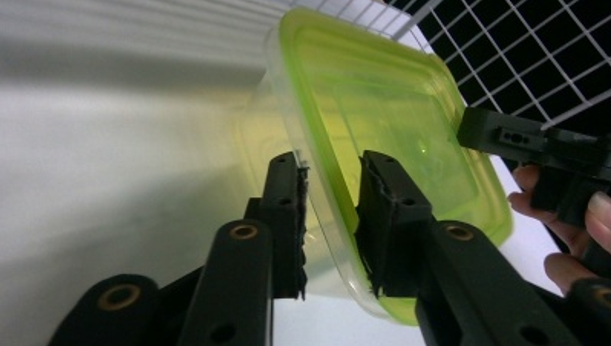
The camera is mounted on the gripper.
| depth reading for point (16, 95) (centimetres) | 10.0 |
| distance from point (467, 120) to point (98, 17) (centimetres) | 19.3 |
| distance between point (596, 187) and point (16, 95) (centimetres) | 26.3 |
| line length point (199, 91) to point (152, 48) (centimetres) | 2.7 |
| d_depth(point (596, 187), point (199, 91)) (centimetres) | 3.4 |
